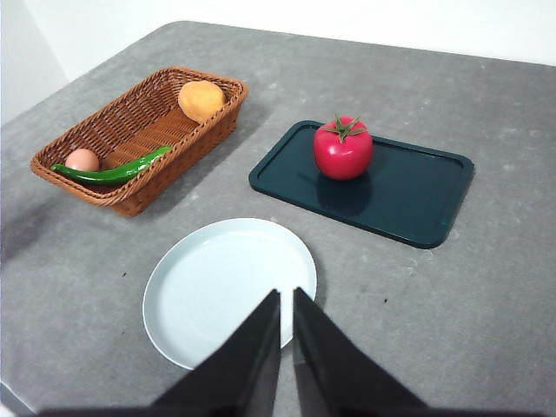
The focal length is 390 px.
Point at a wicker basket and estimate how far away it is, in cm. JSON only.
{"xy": [131, 195], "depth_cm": 48.6}
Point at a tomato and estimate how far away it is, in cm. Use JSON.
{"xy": [343, 148], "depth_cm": 46.6}
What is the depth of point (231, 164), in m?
0.58
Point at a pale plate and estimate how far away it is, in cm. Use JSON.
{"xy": [201, 296], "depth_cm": 42.3}
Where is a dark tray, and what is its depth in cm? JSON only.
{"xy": [417, 195], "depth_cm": 48.2}
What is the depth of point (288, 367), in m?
0.36
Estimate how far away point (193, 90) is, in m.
0.59
